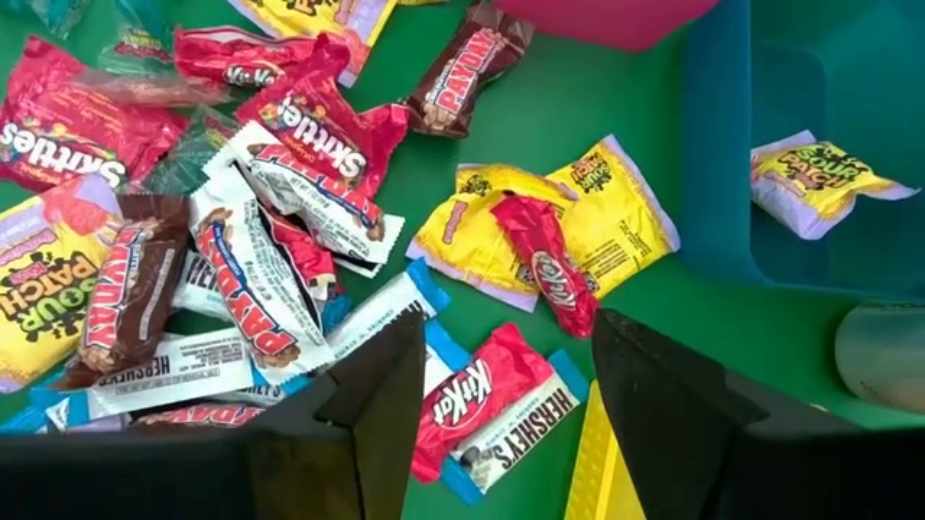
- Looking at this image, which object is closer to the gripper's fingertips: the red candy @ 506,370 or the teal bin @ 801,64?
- The red candy.
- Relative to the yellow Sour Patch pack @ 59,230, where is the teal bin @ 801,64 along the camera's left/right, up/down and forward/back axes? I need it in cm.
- Right: 42.7 cm, then up: 12.0 cm, then forward: 9.4 cm.
